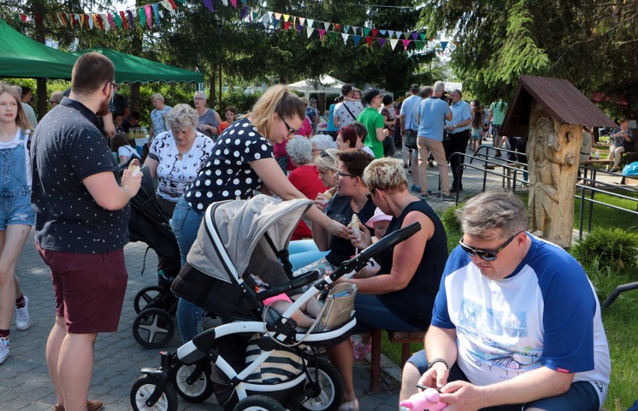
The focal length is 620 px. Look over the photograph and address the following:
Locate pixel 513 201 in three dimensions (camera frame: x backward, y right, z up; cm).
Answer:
(-258, 80, 2)

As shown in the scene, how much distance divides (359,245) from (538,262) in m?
1.65

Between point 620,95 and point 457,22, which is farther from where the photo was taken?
point 620,95

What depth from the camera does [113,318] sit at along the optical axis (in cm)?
322

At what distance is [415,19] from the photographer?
2797 centimetres

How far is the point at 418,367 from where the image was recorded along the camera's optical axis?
293 cm

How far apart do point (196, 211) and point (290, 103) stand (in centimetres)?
91

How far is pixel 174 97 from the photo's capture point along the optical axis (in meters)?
27.2

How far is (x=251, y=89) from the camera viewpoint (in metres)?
38.3

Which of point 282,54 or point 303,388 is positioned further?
point 282,54

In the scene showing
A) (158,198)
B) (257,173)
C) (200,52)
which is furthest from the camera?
(200,52)

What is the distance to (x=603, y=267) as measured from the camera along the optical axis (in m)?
6.23

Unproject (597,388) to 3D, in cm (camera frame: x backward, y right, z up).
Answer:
(-257, 115, -75)

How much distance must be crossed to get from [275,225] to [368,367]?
1.56 m

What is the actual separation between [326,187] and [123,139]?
151 inches

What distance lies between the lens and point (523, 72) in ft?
31.9

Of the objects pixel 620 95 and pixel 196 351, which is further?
pixel 620 95

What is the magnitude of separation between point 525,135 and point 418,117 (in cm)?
474

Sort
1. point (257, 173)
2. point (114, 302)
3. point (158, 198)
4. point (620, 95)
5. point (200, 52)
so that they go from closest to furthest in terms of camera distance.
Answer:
point (114, 302)
point (257, 173)
point (158, 198)
point (620, 95)
point (200, 52)

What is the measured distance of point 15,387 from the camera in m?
4.03

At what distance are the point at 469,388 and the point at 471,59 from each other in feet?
34.8

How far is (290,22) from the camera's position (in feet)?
61.8

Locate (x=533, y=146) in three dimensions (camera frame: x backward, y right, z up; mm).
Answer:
(-6781, 2334, 644)
